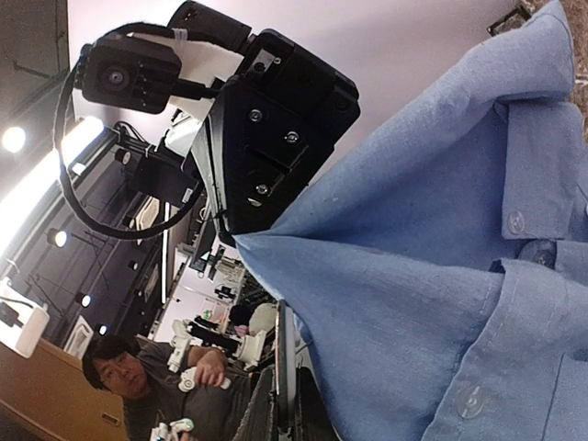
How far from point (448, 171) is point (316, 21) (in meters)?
0.552

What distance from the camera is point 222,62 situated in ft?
0.536

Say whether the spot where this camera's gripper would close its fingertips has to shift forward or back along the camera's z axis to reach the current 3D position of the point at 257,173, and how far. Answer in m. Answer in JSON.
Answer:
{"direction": "forward", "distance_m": 0.069}

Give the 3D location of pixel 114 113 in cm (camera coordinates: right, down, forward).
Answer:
(-50.5, -31.9, 79.8)

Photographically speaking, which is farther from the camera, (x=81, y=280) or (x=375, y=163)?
(x=81, y=280)

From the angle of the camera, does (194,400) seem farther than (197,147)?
Yes

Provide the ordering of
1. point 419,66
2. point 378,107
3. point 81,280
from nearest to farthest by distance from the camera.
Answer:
point 419,66, point 378,107, point 81,280

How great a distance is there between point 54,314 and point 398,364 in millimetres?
4627

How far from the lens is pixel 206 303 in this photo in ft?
12.422

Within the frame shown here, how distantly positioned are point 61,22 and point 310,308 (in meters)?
3.595

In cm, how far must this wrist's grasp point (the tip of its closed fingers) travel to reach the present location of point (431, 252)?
7.2

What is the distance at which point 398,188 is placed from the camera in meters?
0.108

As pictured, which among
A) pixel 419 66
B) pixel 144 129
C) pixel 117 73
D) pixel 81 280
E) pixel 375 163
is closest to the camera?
pixel 375 163

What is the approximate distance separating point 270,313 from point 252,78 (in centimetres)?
275.0

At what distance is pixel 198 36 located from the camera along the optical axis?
158mm

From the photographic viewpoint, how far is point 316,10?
507mm

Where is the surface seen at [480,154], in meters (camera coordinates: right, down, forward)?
(0.080, -0.027, 0.109)

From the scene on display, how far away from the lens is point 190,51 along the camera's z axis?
0.155m

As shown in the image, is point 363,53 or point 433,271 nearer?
point 433,271

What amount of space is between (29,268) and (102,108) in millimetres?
3506

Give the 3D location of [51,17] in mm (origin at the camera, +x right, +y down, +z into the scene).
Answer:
(-2206, -1922, 1958)

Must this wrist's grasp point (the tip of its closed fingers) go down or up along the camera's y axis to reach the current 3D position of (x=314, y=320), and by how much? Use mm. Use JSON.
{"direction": "up", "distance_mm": 21}

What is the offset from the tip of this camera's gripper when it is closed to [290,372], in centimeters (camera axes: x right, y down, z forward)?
(0.1, -1.2, -1.7)

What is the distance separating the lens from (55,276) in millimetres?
3410

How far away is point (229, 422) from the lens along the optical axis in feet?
2.986

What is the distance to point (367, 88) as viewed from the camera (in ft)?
1.960

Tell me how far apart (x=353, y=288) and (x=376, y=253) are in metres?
0.014
